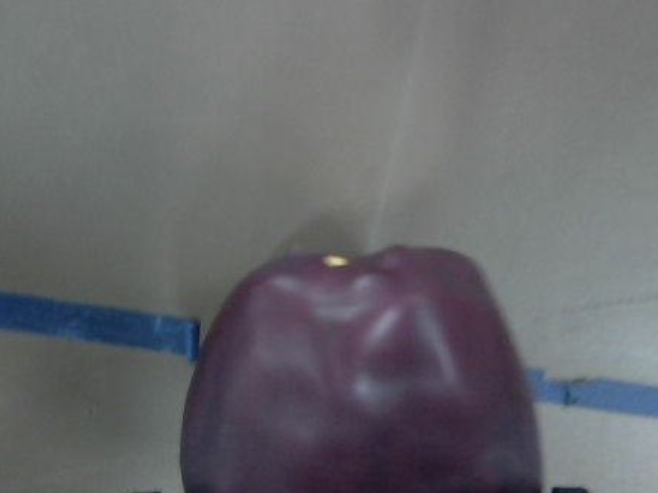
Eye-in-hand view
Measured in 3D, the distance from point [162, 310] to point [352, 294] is 2 in.
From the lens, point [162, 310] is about 7 in away.
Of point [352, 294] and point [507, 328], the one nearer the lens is point [352, 294].
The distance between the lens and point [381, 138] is 7 in.
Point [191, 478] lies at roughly 6 in from the camera.
